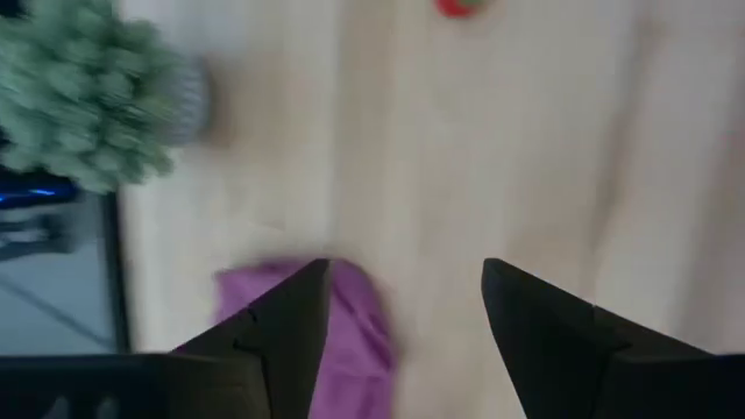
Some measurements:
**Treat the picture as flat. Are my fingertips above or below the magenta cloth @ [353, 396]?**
In the picture, the fingertips are above the magenta cloth @ [353, 396].

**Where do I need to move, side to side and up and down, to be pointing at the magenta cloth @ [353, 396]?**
Go 2.9 centimeters to the left and 18.7 centimeters down.

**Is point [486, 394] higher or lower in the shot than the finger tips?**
In the shot, point [486, 394] appears lower than the finger tips.

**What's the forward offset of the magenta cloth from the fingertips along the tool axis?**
Approximately 13.7 centimeters.

